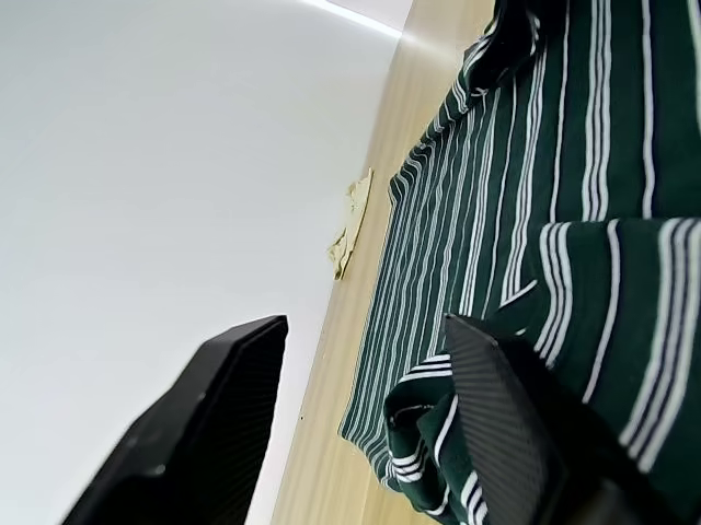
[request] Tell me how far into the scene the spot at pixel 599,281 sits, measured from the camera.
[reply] ~92 mm
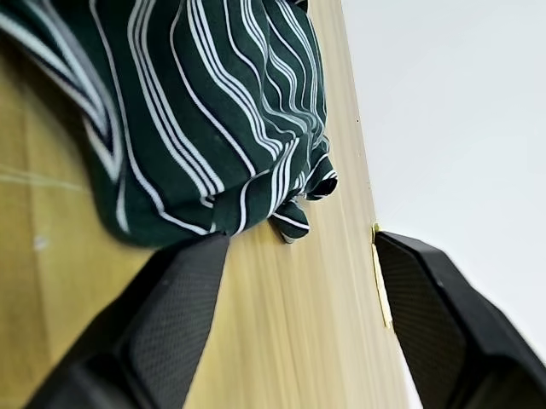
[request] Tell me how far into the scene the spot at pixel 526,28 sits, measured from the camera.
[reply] ~500 mm
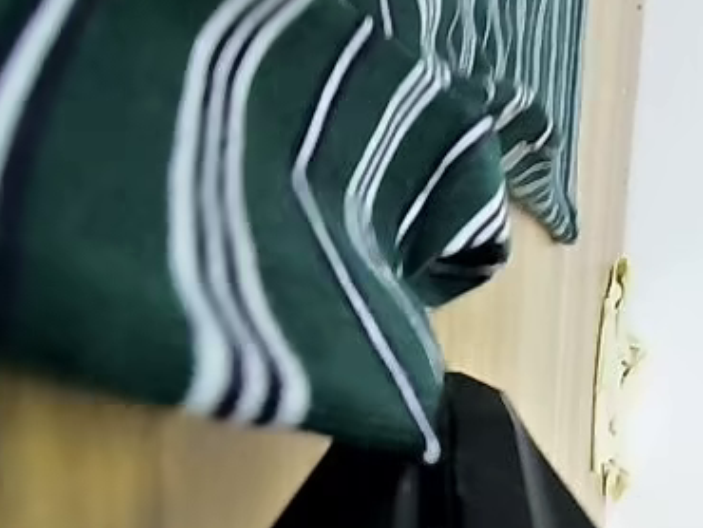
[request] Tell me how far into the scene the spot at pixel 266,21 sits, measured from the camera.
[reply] ~103 mm
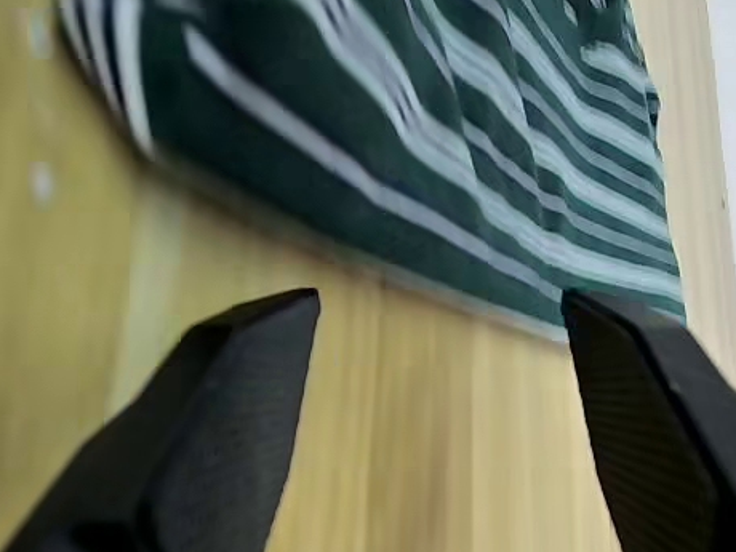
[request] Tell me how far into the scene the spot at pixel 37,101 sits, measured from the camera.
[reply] ~101 mm
